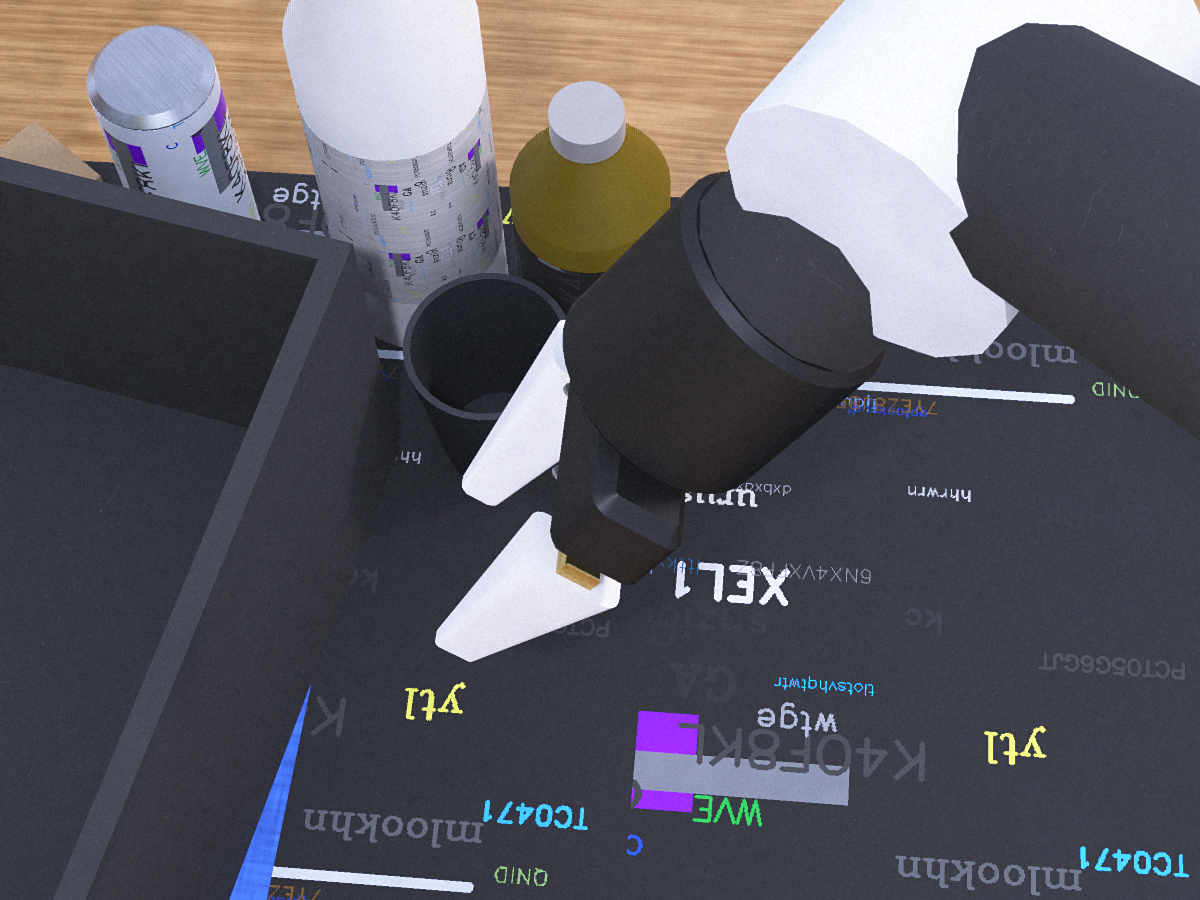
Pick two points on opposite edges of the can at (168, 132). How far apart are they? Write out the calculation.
True size ≈ 5.2 cm
Opposite edges: (109, 150), (229, 114)
Size in the image = sqrt((229 - 109)^2 + (150 - 114)^2) = 125 px
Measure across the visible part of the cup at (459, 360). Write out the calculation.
True size ≈ 7.0 cm
Opposite edges: (426, 412), (515, 276)
Size in the image = sqrt((515 - 426)^2 + (412 - 276)^2) = 163 px
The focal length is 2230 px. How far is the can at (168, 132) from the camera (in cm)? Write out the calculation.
Depth = focal length * true size / size in the image = 2230 * 5.2 / 125 = 92.8 cm
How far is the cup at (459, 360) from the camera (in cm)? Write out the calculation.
Depth = focal length * true size / size in the image = 2230 * 7.0 / 163 = 95.8 cm
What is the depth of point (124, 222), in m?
0.848
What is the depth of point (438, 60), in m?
0.837
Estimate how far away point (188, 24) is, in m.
1.944
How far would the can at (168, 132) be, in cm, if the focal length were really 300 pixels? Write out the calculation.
Depth = focal length * true size / size in the image = 300 * 5.2 / 125 = 12.5 cm
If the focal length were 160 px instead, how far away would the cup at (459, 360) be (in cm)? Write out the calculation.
Depth = focal length * true size / size in the image = 160 * 7.0 / 163 = 6.9 cm
